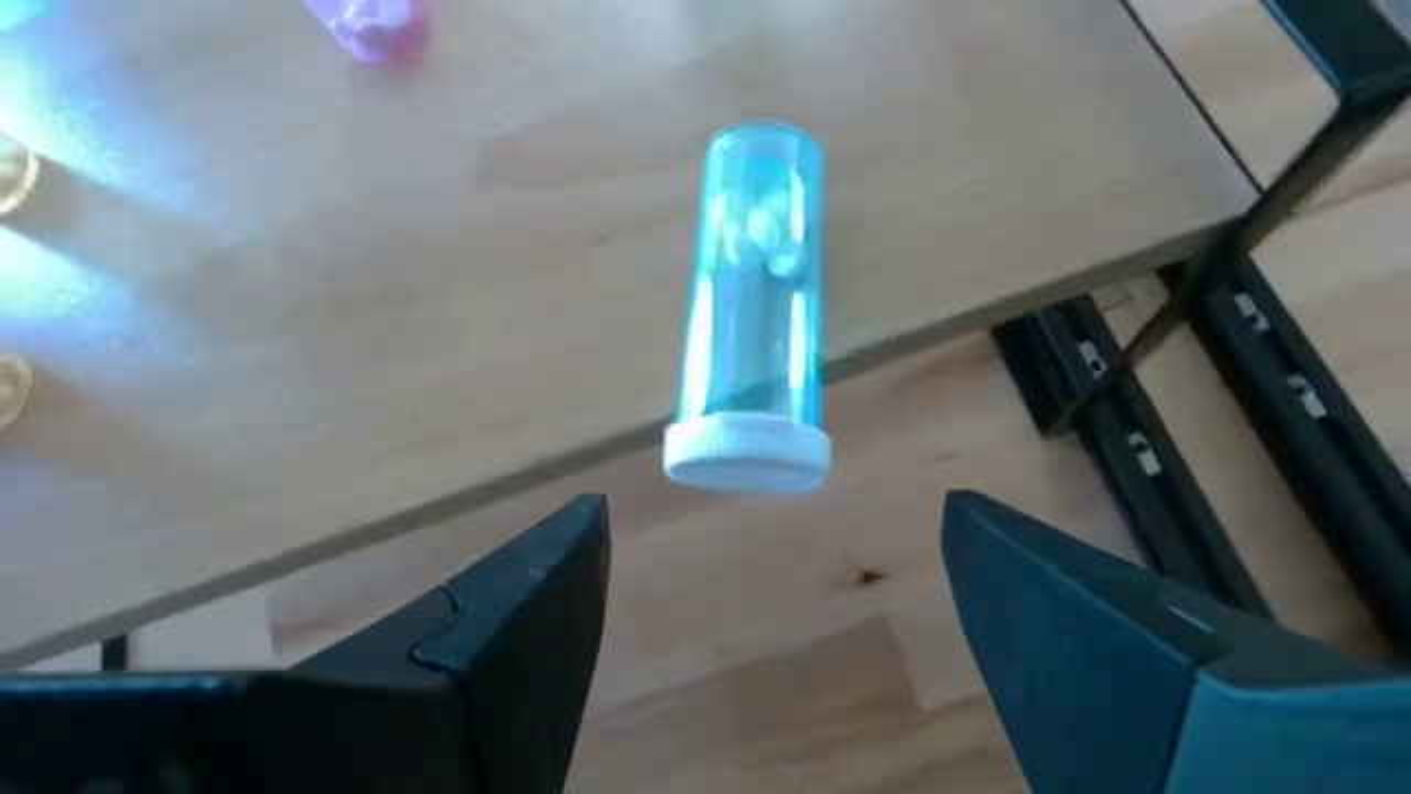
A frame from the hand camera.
<question>If a text caption were centered exactly between the teal medicine bottle seen at (x=746, y=444) and the pink bottle seen at (x=384, y=34), on which side of the caption would the teal medicine bottle seen at (x=746, y=444) be: right or left?</question>
<answer>right</answer>
<question>Turn the image a quarter turn anticlockwise: which of the pink bottle seen at (x=384, y=34) or the teal medicine bottle seen at (x=746, y=444) is then nearer the right-hand edge?</question>
<answer>the teal medicine bottle</answer>
<question>To crop the pink bottle seen at (x=384, y=34) out of the photo while keeping the teal medicine bottle seen at (x=746, y=444), which edge should you trim from: top or bottom?</question>
<answer>top</answer>
<question>Suppose something hits the teal medicine bottle seen at (x=746, y=444) on the side opposite the pink bottle seen at (x=384, y=34). Does the teal medicine bottle seen at (x=746, y=444) move right or left in the image?</question>
<answer>left</answer>
